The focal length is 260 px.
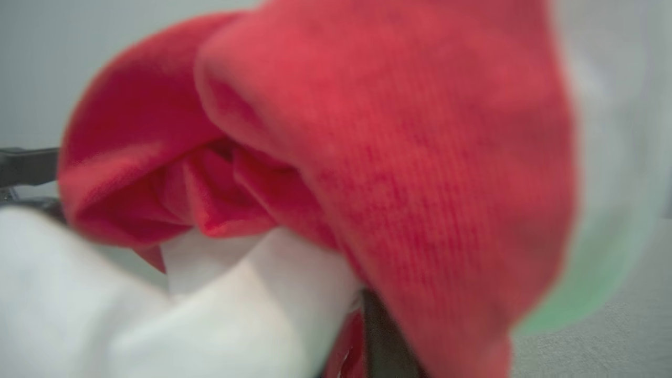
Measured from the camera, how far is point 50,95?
524 mm

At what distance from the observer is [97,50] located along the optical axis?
19.48 inches

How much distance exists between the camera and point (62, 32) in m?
0.47

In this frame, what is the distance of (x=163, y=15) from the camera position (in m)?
0.48

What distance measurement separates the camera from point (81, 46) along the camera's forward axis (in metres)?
0.49

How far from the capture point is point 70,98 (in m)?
0.53

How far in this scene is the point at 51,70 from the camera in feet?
1.65
